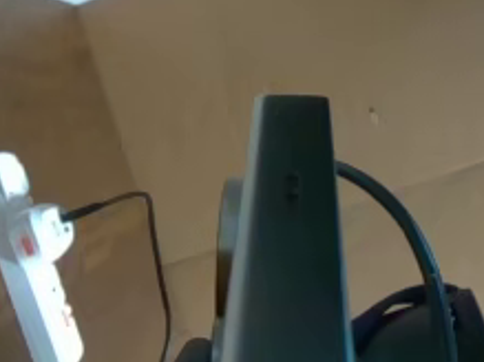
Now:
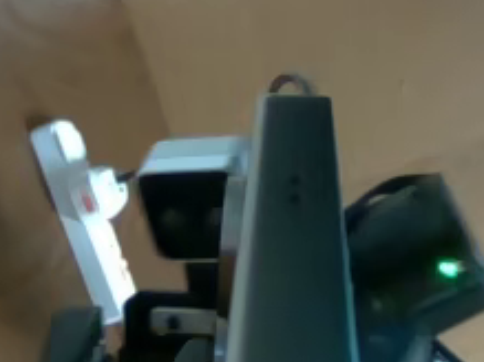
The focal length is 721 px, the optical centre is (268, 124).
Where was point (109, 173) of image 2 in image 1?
[53, 211]
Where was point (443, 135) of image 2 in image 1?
[413, 169]
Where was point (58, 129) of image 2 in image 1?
out of view
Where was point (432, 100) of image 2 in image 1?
[402, 132]
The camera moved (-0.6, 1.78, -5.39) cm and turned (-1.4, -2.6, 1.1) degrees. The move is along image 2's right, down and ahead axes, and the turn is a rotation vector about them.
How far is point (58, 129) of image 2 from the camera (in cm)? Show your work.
Match in image 1: out of view, so can't triangulate
Estimated depth: about 70.3 cm
